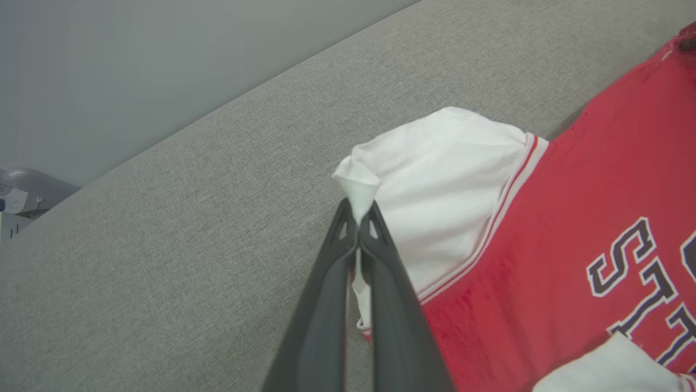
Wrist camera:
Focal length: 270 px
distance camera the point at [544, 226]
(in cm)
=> 18.6 cm
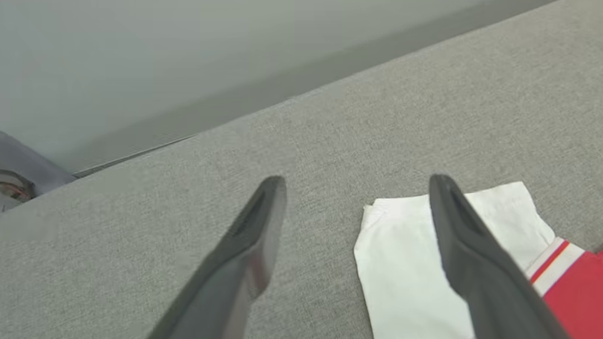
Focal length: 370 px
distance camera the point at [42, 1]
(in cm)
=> 37.3 cm
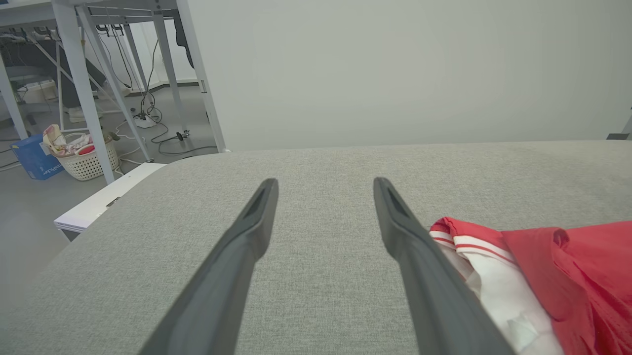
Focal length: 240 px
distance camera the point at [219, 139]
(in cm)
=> 75.9 cm
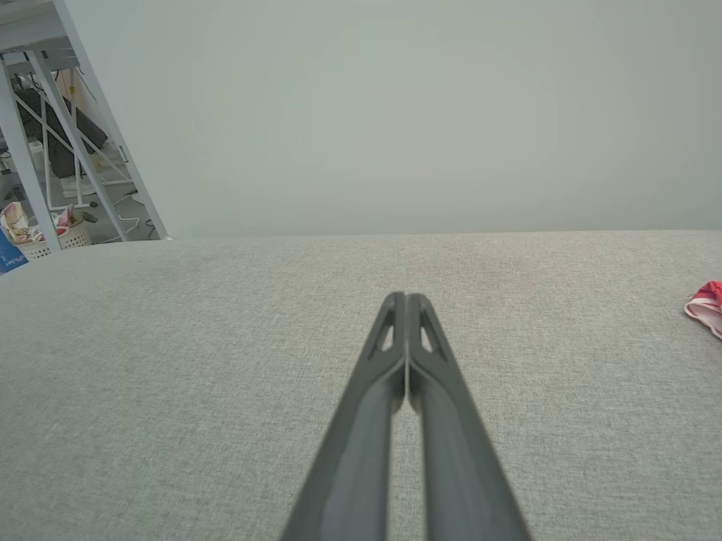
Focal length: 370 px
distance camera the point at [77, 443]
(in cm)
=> 25.8 cm
